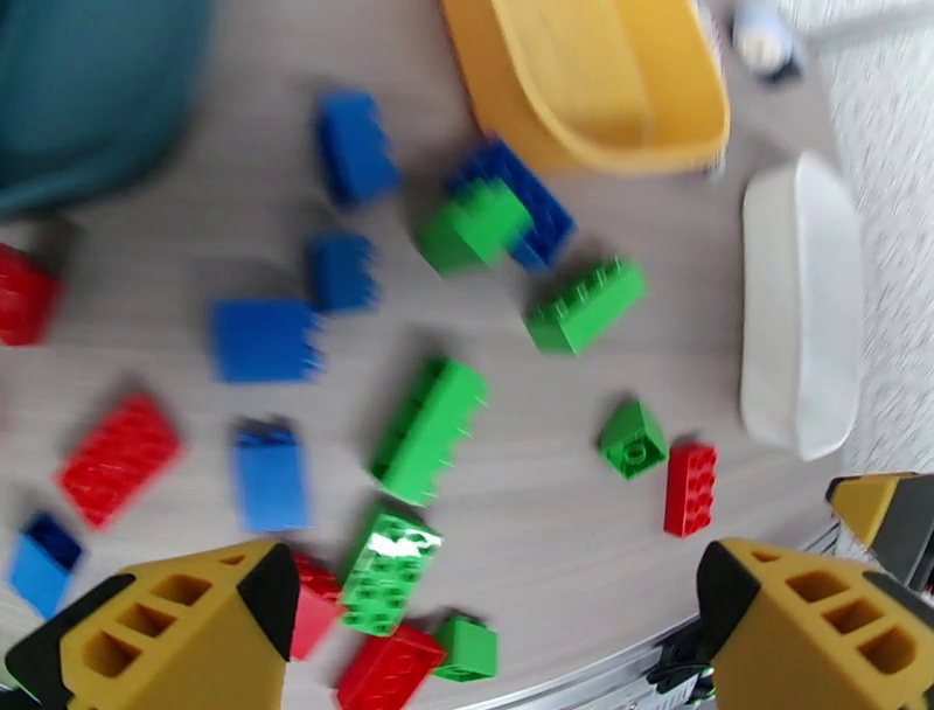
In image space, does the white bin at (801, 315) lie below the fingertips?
no
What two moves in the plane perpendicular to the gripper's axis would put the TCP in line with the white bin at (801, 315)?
right 9.0 inches and down 1.2 inches
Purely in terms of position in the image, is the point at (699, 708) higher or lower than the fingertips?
lower
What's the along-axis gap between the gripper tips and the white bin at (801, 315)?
8.3 inches
